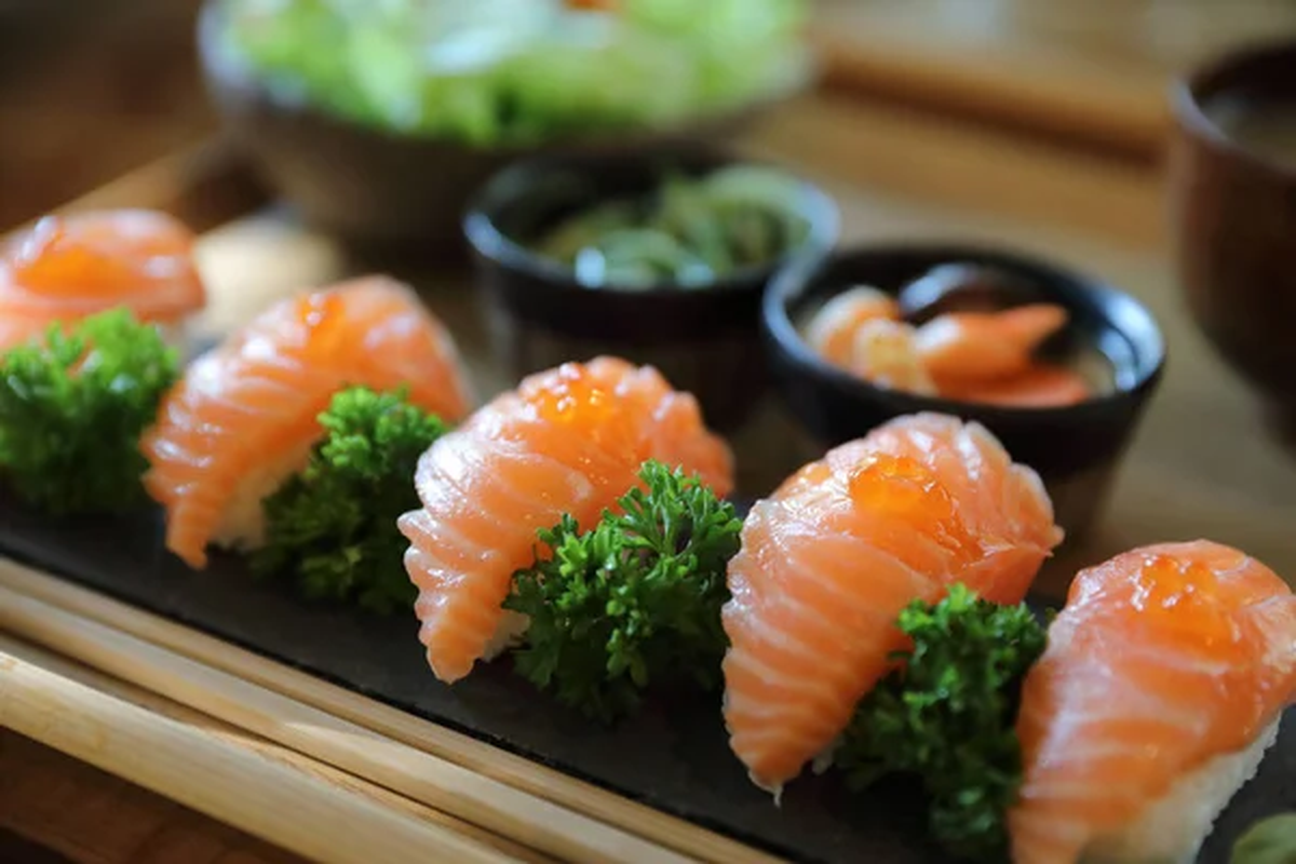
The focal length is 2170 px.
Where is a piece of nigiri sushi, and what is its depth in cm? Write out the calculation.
Position in the image: (865, 575)
Edges: (726, 722), (994, 441)
Size in pixels = sqrt((994 - 726)^2 + (722 - 441)^2) = 388 px
Physical size: about 6.3 cm
Depth = focal length * physical size / size in pixels = 2170 * 6.3 / 388 = 35.2 cm
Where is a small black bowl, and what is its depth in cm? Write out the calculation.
Position in the image: (1022, 430)
Edges: (763, 318), (1143, 405)
Size in pixels = sqrt((1143 - 763)^2 + (405 - 318)^2) = 390 px
Physical size: about 7.4 cm
Depth = focal length * physical size / size in pixels = 2170 * 7.4 / 390 = 41.2 cm
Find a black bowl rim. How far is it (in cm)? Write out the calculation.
Position in the image: (938, 405)
Edges: (761, 309), (1167, 357)
Size in pixels = sqrt((1167 - 761)^2 + (357 - 309)^2) = 409 px
Physical size: about 8.0 cm
Depth = focal length * physical size / size in pixels = 2170 * 8.0 / 409 = 42.4 cm
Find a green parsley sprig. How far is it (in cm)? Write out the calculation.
Position in the image: (629, 597)
Edges: (551, 690), (713, 493)
Size in pixels = sqrt((713 - 551)^2 + (690 - 493)^2) = 255 px
Physical size: about 4.2 cm
Depth = focal length * physical size / size in pixels = 2170 * 4.2 / 255 = 35.7 cm
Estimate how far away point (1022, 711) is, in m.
0.340
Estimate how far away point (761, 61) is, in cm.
56.3
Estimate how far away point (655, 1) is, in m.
0.592
